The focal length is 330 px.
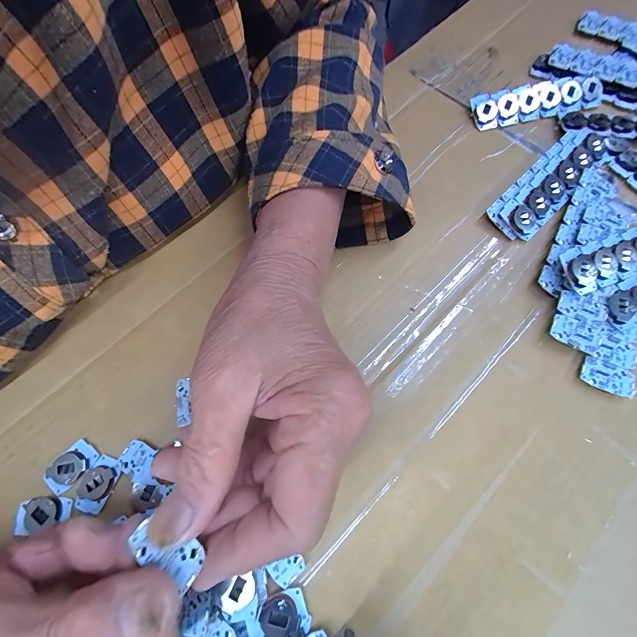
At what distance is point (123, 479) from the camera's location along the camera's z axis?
0.194 meters

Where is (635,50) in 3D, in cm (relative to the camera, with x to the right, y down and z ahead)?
(27.0, -22.7, 28.3)

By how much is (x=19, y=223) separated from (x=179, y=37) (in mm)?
133

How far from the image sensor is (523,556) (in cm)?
17.8

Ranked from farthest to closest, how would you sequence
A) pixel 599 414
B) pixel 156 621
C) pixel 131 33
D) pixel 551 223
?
pixel 551 223 → pixel 599 414 → pixel 131 33 → pixel 156 621

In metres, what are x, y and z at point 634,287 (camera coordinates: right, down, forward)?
(0.205, -0.020, 0.216)

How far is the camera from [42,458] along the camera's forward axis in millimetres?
202

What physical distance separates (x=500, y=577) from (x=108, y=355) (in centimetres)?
26.4

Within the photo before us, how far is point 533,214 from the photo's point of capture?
0.778ft

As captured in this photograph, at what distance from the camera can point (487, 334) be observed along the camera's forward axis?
0.718 feet

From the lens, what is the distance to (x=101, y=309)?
230 millimetres

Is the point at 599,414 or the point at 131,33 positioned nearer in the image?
the point at 131,33

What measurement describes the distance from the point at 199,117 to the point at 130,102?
0.138ft

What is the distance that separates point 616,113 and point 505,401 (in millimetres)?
260

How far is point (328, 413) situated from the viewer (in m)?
0.116

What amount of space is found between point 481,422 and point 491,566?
0.243ft

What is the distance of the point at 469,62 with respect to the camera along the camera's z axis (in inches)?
12.20

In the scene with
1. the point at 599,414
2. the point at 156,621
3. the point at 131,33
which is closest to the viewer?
the point at 156,621

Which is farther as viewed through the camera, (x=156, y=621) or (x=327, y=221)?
(x=327, y=221)

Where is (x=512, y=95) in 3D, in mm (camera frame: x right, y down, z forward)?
(158, -181, 270)

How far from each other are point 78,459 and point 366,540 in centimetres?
17.3

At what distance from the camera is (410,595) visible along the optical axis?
0.571 feet

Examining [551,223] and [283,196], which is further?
[551,223]
